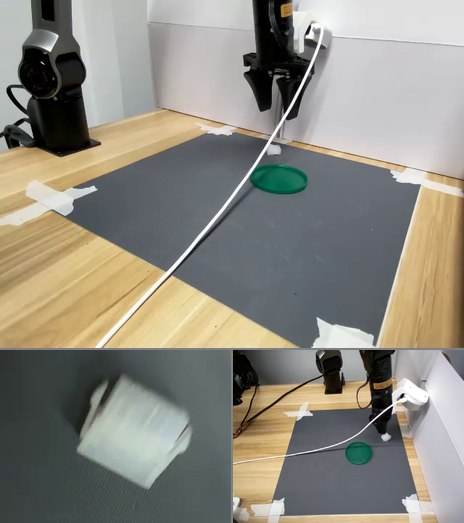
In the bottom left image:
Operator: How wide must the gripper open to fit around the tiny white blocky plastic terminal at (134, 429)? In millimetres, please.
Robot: 30 millimetres.
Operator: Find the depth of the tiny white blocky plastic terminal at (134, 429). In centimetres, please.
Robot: 16.4 centimetres.
